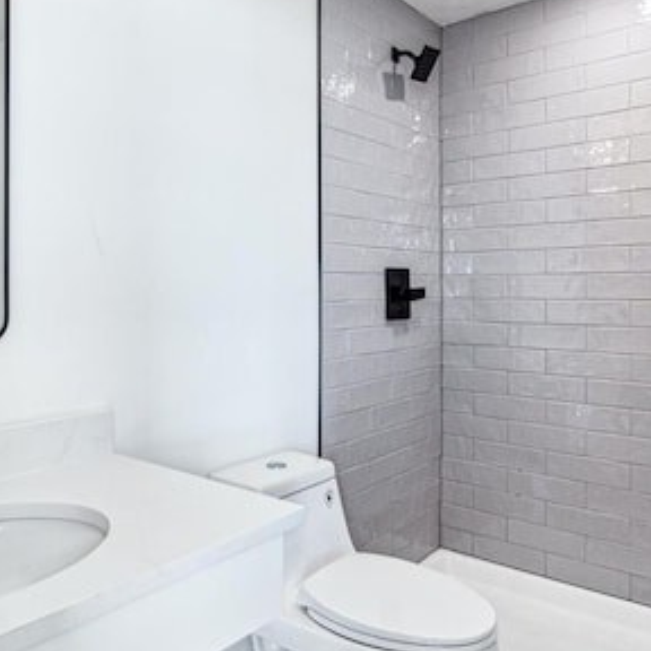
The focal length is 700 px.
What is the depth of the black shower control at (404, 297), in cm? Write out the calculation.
Edges: (404, 267), (404, 321)
Actual size ~ 19.9 cm
Size in pixels = 321 - 267 = 54 px
Depth = focal length * actual size / size in pixels = 700 * 19.9 / 54 = 258.0 cm
